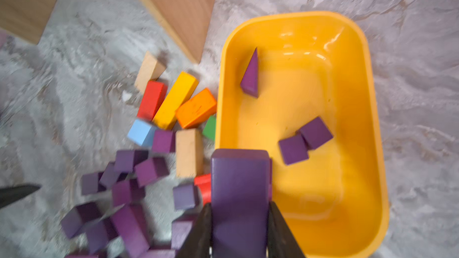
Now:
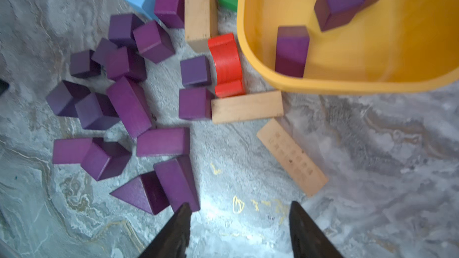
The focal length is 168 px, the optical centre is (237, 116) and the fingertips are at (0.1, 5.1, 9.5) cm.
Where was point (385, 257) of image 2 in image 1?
out of view
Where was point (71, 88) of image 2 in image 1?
[82, 212]
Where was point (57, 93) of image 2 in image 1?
[69, 217]
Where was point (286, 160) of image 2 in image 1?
out of view
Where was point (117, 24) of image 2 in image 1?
[122, 158]
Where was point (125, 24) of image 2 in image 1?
[128, 159]
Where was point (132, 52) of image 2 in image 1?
[133, 181]
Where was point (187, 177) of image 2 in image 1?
out of view
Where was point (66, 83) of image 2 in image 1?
[78, 209]
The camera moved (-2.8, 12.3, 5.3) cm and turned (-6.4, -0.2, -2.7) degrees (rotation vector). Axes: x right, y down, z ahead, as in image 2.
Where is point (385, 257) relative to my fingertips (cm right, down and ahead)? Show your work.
Match in image 1: out of view, so can't triangulate
Depth ≈ 15.4 cm
Right of the camera ≈ 13.6 cm
Down from the camera ≈ 12.1 cm
Offset = (right, down, depth) − fingertips = (13.6, 12.1, 15.4) − (0.1, 5.1, 9.5) = (13.5, 7.0, 5.9) cm
If I closed now, would that point be between the fingertips? no
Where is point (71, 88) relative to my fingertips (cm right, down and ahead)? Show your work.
Match in image 1: (82, 212)
Lens distortion: small, but non-square pixels can throw off triangulation
Depth ≈ 20.4 cm
Right of the camera ≈ -20.2 cm
Down from the camera ≈ -3.2 cm
Offset = (right, down, depth) − fingertips = (-20.2, -3.2, 20.4) − (0.1, 5.1, 9.5) = (-20.3, -8.3, 10.9) cm
If I closed now, would that point be between the fingertips? no
